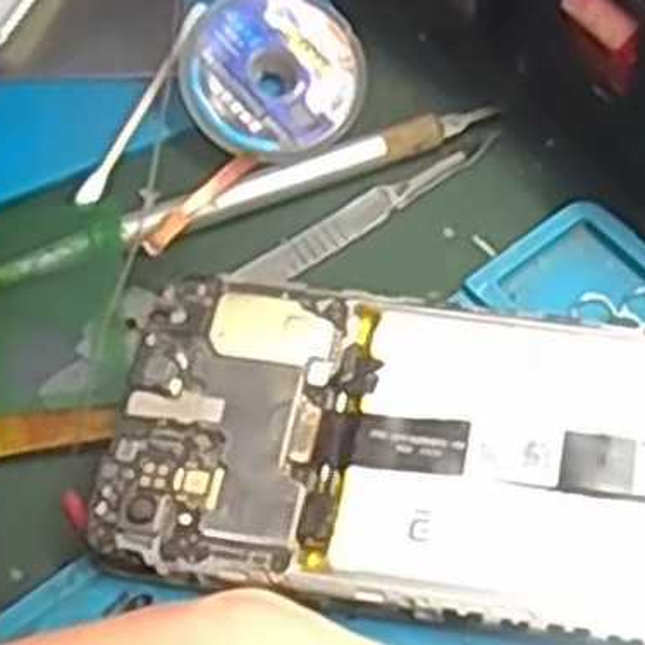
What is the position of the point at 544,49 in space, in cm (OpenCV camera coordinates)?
(5.4, -6.6, 32.3)

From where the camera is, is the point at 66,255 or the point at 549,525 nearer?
the point at 549,525

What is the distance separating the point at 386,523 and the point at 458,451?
22 millimetres

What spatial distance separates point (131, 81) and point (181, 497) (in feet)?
0.417

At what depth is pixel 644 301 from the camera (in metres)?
0.311

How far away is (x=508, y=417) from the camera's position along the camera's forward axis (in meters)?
0.283

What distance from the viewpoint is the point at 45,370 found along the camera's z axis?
1.024ft

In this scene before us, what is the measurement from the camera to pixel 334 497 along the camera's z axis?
11.01 inches

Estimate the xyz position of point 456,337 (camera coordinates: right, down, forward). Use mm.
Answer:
(30, 4, 297)

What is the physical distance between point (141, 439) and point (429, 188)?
0.326ft

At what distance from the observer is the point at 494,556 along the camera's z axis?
0.268 m

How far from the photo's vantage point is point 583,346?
294 millimetres

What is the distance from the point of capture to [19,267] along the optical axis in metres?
0.325

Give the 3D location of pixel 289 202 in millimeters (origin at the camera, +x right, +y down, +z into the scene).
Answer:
(-8, -30, 334)

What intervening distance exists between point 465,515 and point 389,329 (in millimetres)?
49

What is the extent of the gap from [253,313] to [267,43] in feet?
0.264

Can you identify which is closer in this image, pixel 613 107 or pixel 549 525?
pixel 549 525

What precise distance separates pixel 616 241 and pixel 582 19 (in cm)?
5.7

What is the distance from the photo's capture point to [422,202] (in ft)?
1.099

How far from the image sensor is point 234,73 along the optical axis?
34.6 centimetres
